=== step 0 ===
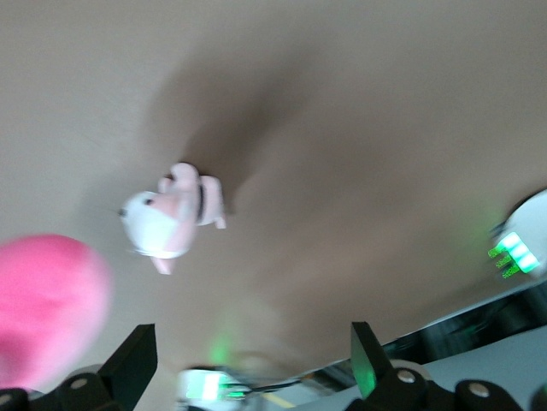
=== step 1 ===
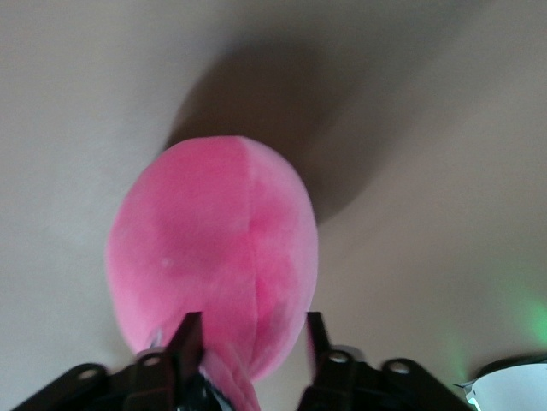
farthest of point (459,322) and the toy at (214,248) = point (459,322)
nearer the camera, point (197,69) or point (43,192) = point (197,69)
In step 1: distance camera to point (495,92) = 22.5 centimetres
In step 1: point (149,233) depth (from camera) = 17.4 centimetres
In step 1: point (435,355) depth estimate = 49.7 centimetres
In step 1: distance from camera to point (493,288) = 37.9 centimetres
